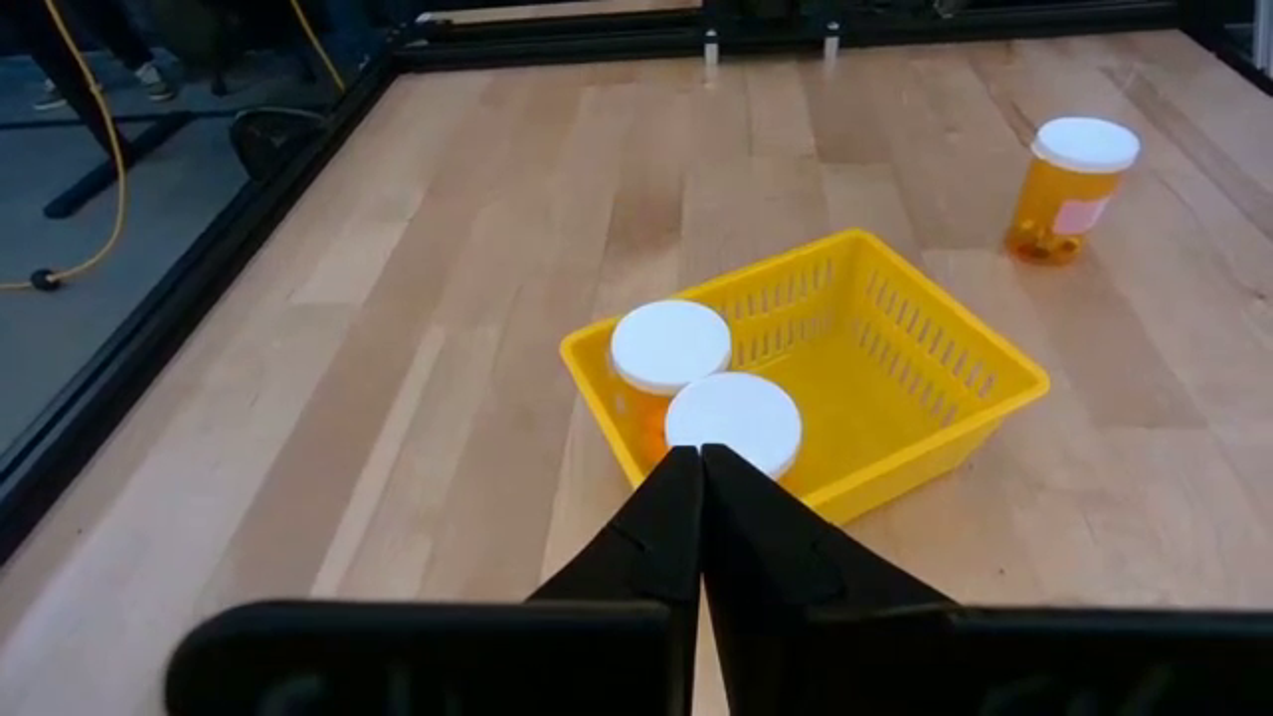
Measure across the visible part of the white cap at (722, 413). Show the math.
Physical size: about 4.2 cm
Endpoints: (675, 399), (800, 438)
Size in pixels = sqrt((800 - 675)^2 + (438 - 399)^2) = 131 px
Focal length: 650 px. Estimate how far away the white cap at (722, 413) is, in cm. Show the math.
Distance = focal length * physical size / size in pixels = 650 * 4.2 / 131 = 20.8 cm
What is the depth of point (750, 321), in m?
0.29
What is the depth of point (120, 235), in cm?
224.7
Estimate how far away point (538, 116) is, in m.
0.54
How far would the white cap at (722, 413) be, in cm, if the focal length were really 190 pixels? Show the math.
Distance = focal length * physical size / size in pixels = 190 * 4.2 / 131 = 6.1 cm
